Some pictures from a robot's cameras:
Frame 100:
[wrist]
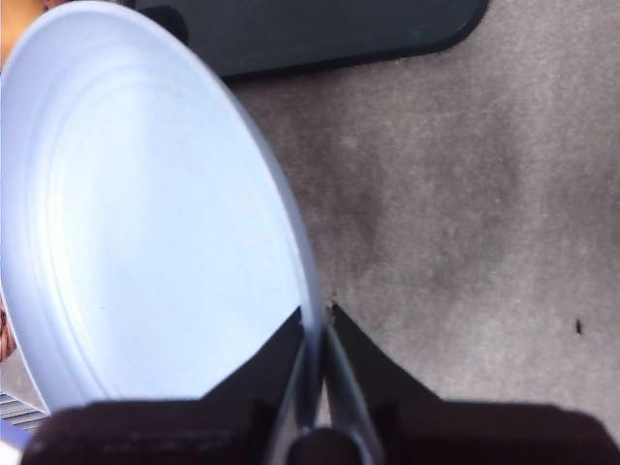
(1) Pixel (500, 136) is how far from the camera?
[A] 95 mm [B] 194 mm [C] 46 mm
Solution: B
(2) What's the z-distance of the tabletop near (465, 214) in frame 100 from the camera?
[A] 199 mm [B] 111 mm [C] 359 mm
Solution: A
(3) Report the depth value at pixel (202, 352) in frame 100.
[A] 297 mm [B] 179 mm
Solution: B
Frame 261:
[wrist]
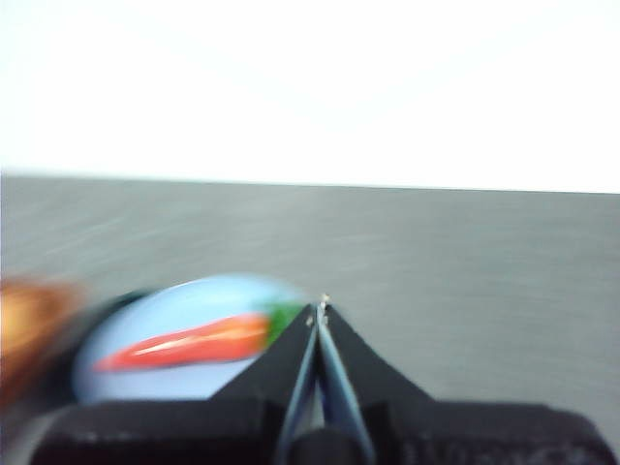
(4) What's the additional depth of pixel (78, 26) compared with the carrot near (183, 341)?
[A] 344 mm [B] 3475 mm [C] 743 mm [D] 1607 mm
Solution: A
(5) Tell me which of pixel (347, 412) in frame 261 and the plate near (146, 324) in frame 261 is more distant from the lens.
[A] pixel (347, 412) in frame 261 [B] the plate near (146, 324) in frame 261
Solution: B
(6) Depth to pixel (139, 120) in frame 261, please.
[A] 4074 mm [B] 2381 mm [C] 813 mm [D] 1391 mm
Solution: C
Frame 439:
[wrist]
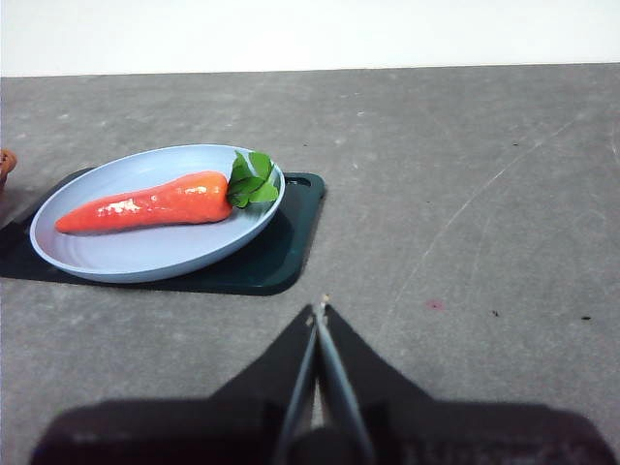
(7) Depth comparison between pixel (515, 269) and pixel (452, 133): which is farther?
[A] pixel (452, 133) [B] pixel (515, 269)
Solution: A
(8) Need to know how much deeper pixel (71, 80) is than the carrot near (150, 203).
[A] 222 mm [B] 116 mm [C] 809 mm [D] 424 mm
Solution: D
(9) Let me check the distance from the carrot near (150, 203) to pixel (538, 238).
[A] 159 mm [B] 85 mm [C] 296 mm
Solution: C
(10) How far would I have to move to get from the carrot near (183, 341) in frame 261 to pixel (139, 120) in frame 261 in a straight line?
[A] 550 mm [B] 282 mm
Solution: A
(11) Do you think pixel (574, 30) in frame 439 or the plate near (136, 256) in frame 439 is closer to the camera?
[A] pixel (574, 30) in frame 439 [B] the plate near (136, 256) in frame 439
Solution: B
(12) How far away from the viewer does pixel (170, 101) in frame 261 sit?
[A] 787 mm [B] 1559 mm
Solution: A
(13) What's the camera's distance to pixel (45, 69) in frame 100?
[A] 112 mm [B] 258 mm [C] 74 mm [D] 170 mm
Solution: D
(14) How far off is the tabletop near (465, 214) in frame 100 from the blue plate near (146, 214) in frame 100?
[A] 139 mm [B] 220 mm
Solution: A
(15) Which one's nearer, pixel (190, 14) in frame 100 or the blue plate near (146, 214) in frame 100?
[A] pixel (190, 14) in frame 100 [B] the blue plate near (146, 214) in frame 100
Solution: B
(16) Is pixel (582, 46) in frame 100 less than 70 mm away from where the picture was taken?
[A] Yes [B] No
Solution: B
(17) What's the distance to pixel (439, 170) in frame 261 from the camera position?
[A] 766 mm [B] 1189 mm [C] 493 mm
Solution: A
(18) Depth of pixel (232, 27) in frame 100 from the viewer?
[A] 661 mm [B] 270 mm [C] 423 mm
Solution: B
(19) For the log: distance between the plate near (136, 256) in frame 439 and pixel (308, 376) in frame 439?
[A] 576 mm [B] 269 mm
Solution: B
